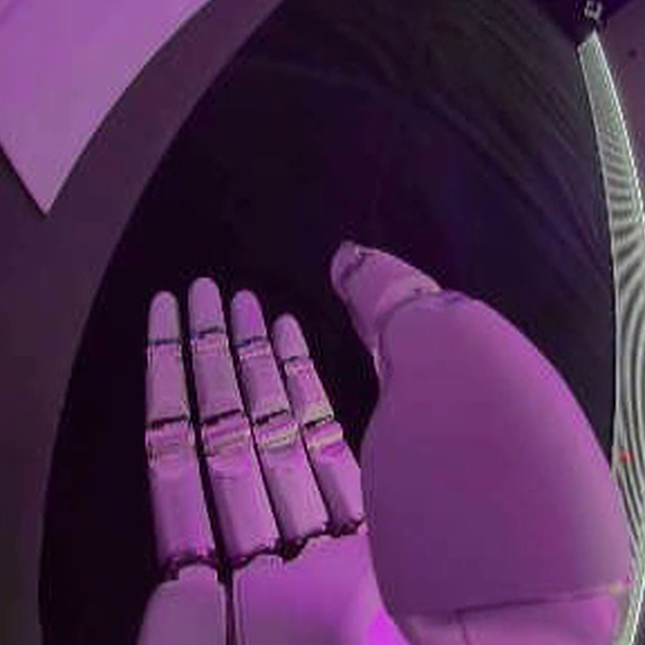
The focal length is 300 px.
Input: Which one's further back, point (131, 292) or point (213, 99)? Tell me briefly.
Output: Point (213, 99) is deeper.
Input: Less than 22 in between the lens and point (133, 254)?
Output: yes
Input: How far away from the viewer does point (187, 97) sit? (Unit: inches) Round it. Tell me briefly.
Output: The depth is 12 in.
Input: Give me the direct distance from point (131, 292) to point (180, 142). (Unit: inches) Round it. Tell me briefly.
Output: Estimated: 6 in.
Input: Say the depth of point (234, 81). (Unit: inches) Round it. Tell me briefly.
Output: 13 in or so.
